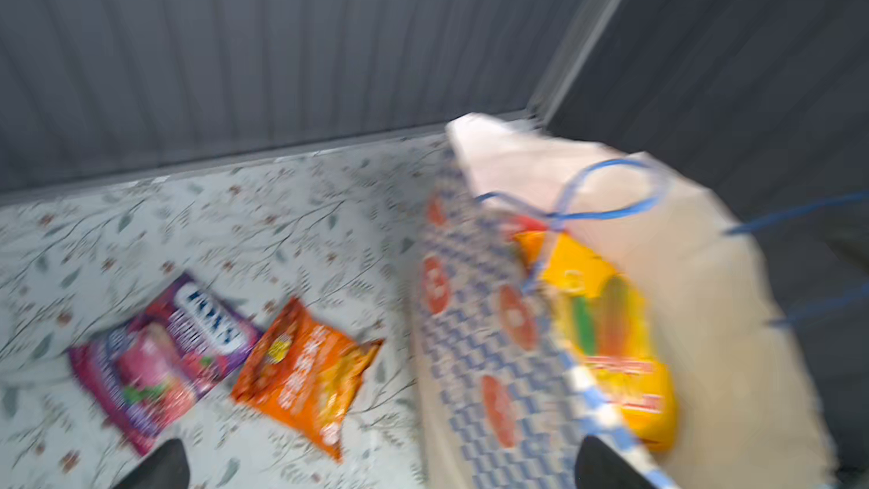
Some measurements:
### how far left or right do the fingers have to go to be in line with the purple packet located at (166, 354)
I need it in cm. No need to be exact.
left: 22 cm

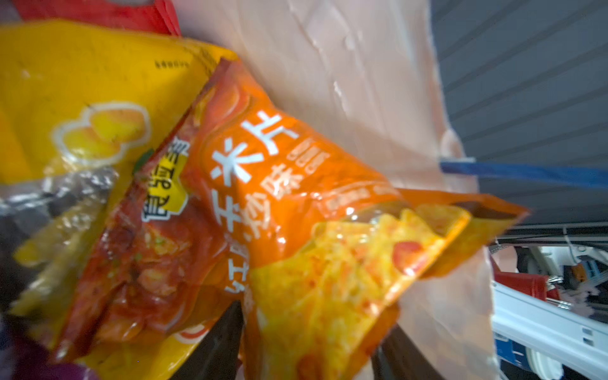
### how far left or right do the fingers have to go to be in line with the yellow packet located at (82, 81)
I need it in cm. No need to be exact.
left: 9 cm

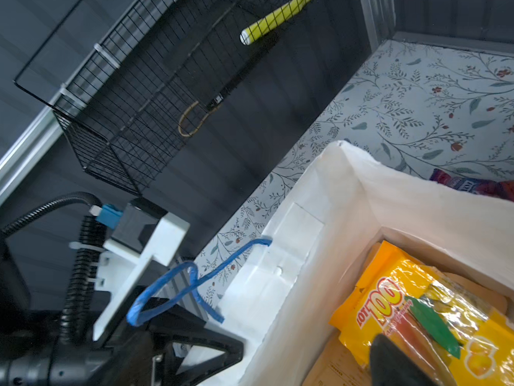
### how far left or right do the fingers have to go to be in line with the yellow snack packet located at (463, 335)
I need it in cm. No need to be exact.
right: 20 cm

